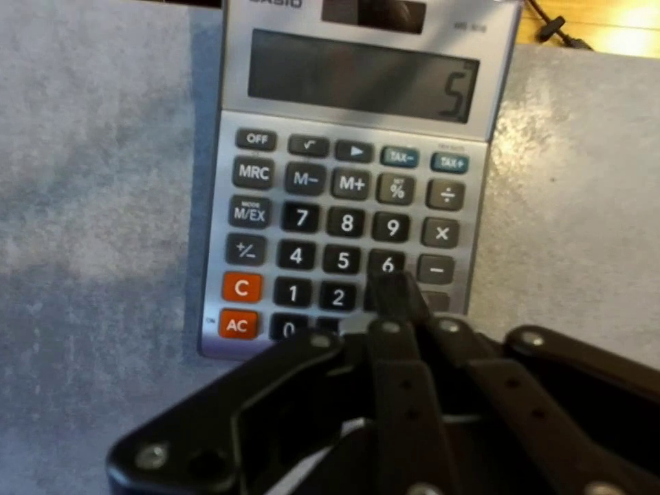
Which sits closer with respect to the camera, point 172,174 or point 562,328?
point 172,174

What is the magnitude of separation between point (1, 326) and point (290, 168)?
12.7cm

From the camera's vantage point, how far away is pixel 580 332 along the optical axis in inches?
8.74

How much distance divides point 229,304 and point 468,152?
106 millimetres

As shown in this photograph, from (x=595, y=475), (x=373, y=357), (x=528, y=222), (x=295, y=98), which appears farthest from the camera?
(x=528, y=222)

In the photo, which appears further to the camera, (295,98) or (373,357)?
(295,98)

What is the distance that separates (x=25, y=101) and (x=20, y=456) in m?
0.138

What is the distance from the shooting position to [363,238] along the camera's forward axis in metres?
0.192

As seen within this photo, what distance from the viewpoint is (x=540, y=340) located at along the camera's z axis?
121 mm

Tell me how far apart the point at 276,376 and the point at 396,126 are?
116 millimetres

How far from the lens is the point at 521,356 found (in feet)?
0.388

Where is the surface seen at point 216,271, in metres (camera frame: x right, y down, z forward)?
(-0.043, 0.009, 0.186)

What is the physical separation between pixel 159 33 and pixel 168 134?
0.126 ft

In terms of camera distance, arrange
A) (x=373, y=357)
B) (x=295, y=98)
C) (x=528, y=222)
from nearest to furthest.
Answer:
(x=373, y=357) → (x=295, y=98) → (x=528, y=222)

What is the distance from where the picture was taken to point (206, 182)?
19.6 cm

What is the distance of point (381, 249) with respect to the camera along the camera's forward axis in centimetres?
19.2

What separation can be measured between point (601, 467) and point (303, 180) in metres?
0.132

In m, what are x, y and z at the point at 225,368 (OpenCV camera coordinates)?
(-0.042, 0.049, 0.202)

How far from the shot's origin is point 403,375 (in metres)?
0.100

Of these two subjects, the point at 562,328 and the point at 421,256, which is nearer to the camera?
the point at 421,256

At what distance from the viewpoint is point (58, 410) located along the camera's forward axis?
19.3cm

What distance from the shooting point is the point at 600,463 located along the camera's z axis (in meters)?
0.076

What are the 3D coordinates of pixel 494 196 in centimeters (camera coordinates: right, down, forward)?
(6.8, -2.1, 21.3)
